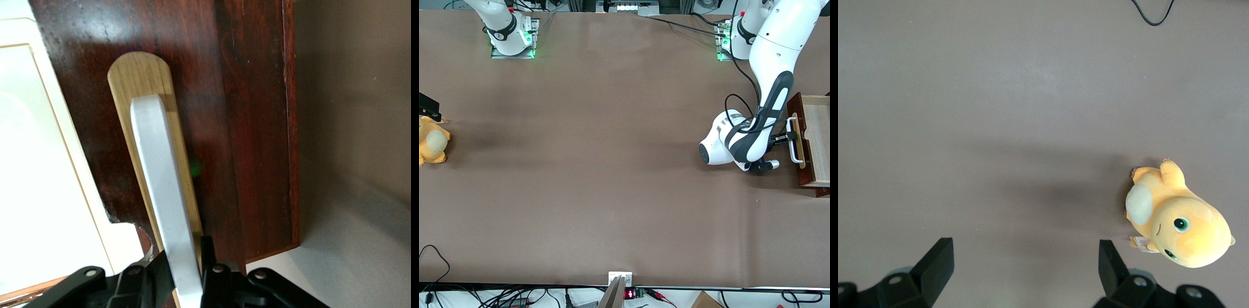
the depth at the handle near x=165, y=205? About 0.12 meters.
Looking at this photo, what's the depth of the surface at x=254, y=117? I'd say 0.28 meters.
Tell me how far into the scene the surface at x=298, y=275 sits, measured from the camera. Estimated at 0.38 meters.
